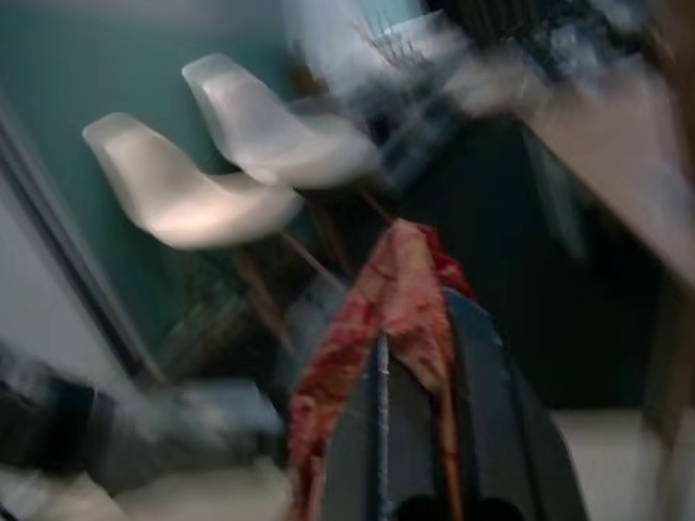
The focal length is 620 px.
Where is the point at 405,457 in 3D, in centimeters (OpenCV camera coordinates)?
(0.7, 2.3, 7.4)

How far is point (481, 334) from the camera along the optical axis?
0.086 meters

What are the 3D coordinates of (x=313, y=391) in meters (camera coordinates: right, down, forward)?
(-0.006, 0.024, 0.116)

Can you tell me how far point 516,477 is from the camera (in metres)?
0.070

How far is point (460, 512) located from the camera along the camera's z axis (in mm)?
71

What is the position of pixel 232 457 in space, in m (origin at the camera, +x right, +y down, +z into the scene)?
(-0.071, 0.122, 0.394)

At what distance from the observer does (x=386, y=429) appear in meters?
0.076

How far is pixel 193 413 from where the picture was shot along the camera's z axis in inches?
15.66

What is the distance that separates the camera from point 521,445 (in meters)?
0.072

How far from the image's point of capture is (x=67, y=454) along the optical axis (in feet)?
1.194

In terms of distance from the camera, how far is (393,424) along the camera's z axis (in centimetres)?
7.7

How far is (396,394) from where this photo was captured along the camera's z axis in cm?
8.1
